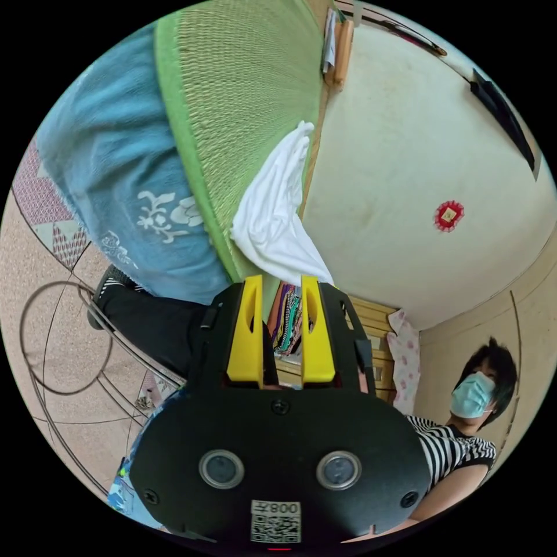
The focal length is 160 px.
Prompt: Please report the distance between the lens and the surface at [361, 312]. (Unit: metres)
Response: 1.968

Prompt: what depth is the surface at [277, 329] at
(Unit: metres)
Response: 1.000

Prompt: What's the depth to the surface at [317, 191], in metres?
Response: 1.080

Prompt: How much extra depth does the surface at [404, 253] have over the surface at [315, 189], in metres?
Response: 0.205

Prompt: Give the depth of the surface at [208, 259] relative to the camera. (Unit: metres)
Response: 0.172

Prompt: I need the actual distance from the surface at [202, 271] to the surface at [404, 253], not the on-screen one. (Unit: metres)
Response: 1.681

